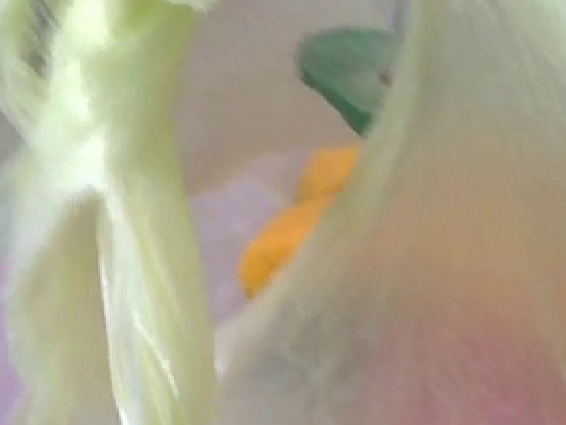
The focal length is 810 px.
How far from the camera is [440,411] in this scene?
0.278 m

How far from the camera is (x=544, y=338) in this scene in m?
0.272

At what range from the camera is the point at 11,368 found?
1.520 feet

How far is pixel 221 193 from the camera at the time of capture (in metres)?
0.424

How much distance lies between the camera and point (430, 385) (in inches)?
11.05

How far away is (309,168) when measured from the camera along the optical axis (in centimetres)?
37.9
